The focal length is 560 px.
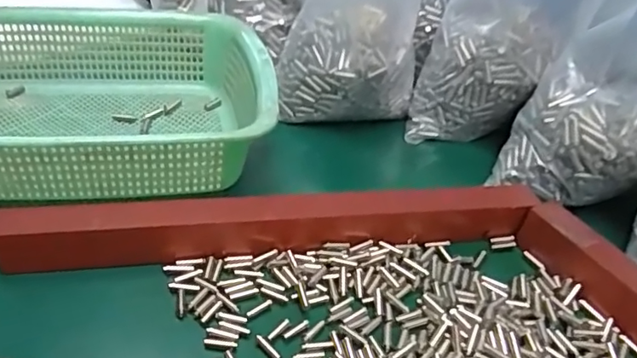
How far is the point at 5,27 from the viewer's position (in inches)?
19.85

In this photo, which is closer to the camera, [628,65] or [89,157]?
[89,157]

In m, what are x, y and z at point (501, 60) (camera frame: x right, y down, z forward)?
(0.161, -0.104, 0.528)

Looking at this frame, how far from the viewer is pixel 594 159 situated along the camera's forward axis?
461 mm

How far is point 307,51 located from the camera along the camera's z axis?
536mm

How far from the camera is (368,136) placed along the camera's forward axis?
1.904 feet

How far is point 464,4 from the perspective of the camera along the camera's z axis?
545 mm

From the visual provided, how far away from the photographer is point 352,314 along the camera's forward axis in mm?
379

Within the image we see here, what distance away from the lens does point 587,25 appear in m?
0.468

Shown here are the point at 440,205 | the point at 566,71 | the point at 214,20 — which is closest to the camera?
the point at 440,205

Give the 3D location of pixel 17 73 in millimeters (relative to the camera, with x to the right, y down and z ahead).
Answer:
(-293, -102, 526)

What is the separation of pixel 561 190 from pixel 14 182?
0.437 m

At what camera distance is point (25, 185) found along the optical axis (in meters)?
0.390

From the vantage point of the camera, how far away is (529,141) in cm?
49.6

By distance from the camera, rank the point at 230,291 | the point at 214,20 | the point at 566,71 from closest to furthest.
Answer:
the point at 230,291, the point at 566,71, the point at 214,20

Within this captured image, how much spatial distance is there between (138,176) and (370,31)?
0.279m

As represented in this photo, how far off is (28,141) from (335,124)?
0.985 feet

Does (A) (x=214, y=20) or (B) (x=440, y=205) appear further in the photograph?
(A) (x=214, y=20)

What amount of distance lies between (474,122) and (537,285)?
0.192m

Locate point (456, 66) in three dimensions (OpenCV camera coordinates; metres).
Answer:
(0.124, -0.101, 0.537)

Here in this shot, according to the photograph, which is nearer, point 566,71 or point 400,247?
point 400,247

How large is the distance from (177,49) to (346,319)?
0.328m

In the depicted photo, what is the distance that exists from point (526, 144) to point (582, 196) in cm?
6.3
